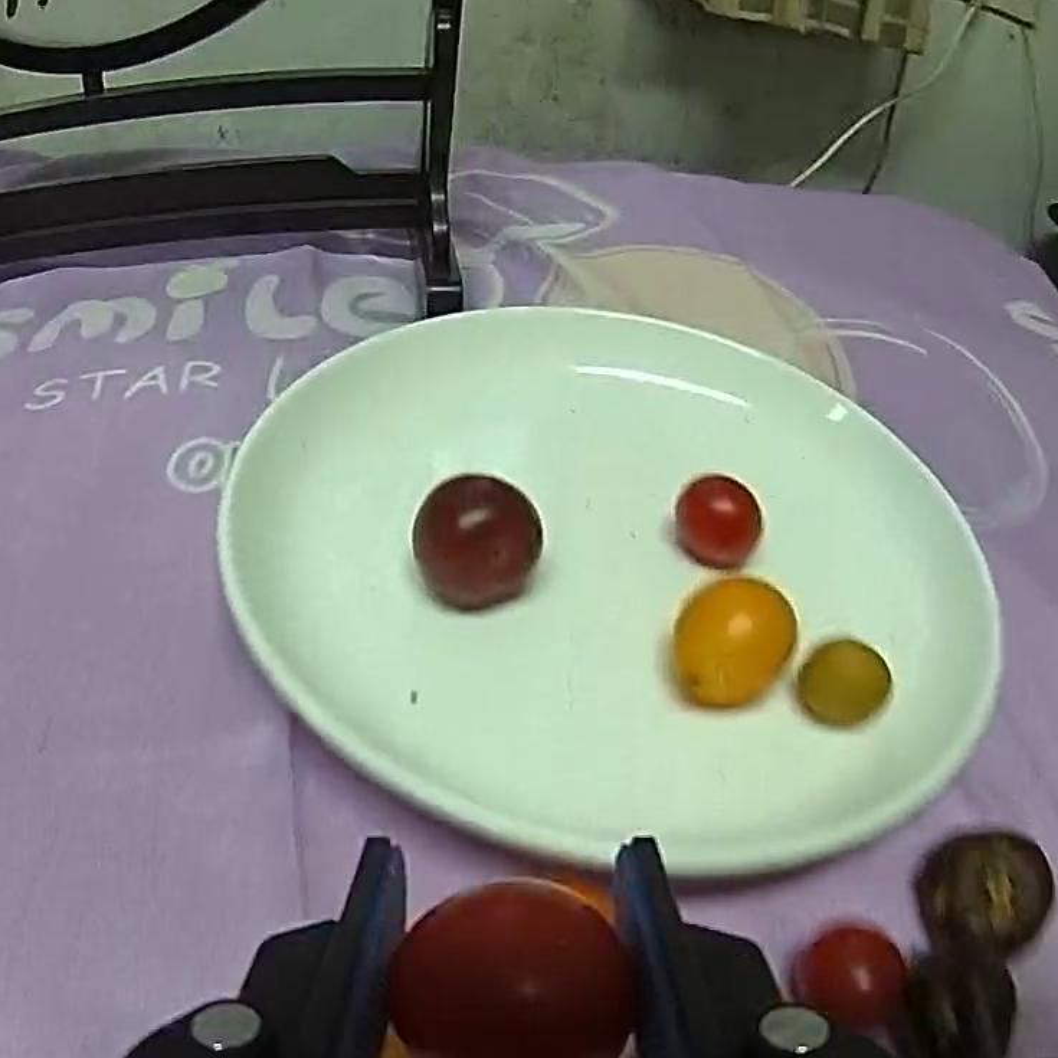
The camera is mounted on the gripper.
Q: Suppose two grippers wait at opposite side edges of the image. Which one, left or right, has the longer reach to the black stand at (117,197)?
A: right
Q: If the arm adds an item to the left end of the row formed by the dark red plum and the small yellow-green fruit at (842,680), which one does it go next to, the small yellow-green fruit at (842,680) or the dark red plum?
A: the dark red plum
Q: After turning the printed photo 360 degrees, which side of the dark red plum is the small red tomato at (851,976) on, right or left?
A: right
